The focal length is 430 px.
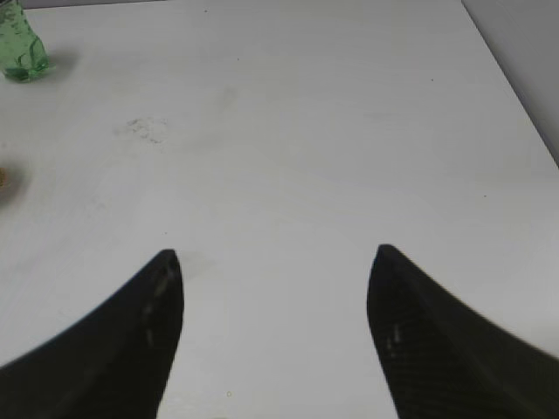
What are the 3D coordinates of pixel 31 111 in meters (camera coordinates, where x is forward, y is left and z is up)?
(0.500, 0.289, 0.095)

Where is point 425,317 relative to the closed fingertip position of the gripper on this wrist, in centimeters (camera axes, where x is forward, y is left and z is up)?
(-3.4, -3.0, 0.1)

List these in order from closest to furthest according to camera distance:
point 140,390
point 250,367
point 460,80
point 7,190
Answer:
point 140,390, point 250,367, point 7,190, point 460,80

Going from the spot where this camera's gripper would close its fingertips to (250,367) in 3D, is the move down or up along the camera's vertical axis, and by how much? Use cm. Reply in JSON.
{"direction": "down", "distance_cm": 10.4}

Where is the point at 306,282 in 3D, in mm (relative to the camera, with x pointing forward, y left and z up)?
(360, -21, -75)

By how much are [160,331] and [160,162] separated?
1.206ft

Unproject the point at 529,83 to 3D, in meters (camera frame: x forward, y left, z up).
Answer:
(0.500, -0.287, 0.128)

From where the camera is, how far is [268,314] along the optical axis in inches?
13.56

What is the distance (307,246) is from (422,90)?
0.818 ft

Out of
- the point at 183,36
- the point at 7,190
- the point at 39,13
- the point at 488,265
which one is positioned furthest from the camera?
the point at 39,13

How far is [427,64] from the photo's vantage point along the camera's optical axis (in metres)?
0.529

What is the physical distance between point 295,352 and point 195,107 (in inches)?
11.73

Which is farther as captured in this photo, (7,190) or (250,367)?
(7,190)

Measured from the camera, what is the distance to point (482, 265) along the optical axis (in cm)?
36.5

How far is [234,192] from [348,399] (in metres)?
0.208

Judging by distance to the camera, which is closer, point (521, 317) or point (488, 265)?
point (521, 317)

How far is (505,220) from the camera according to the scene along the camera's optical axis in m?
0.392

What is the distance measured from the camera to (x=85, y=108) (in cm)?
49.9

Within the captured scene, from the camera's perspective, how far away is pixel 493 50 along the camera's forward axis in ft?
1.838

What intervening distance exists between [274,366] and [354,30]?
44.4 centimetres

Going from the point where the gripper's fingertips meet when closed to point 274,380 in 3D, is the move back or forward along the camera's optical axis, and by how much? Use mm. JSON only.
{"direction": "forward", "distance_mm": 194}

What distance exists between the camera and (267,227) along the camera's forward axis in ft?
1.291

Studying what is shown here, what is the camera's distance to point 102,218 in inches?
15.91

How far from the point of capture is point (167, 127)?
18.76 inches

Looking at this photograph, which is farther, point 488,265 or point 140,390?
point 488,265

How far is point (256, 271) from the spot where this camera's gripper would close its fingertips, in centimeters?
25.1

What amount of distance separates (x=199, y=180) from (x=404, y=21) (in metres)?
0.367
